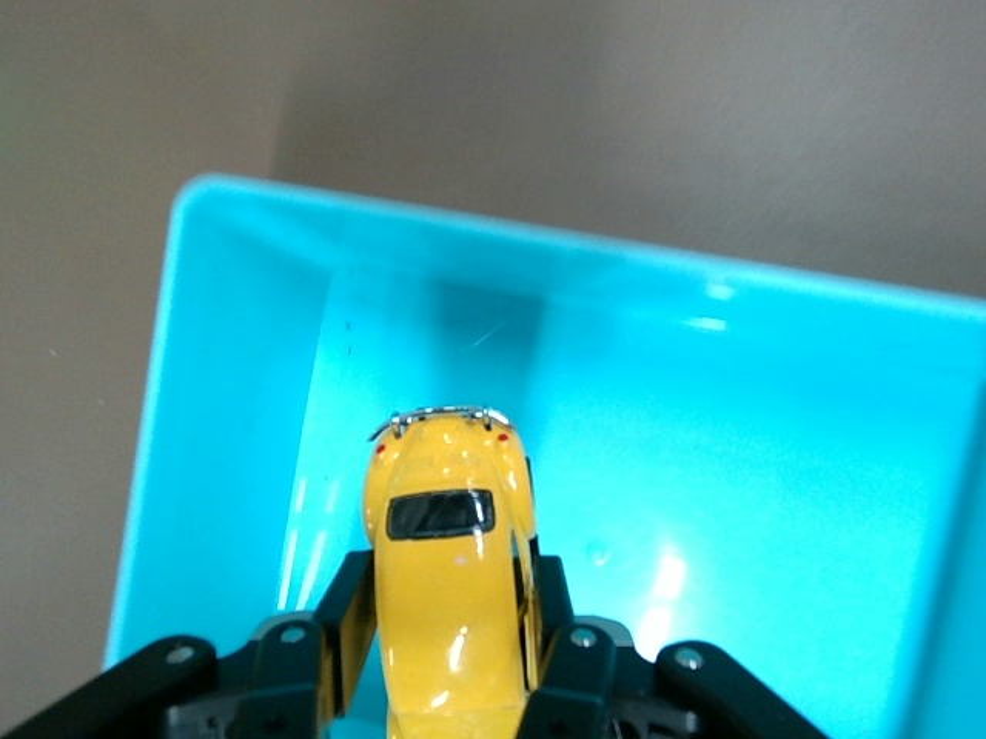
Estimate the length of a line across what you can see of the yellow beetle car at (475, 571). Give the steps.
True size ≈ 3.8 cm
Edges: (376, 575), (532, 570)
Size in pixels = sqrt((532 - 376)^2 + (575 - 570)^2) = 156 px
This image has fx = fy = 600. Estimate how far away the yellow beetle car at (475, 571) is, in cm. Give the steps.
Distance from the camera = focal length * true size / size in pixels = 600 * 3.8 / 156 = 14.6 cm
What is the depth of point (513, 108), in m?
0.272
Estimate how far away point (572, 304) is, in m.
0.270
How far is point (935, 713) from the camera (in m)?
0.243
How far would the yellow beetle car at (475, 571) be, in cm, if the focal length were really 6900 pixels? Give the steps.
Distance from the camera = focal length * true size / size in pixels = 6900 * 3.8 / 156 = 168.1 cm
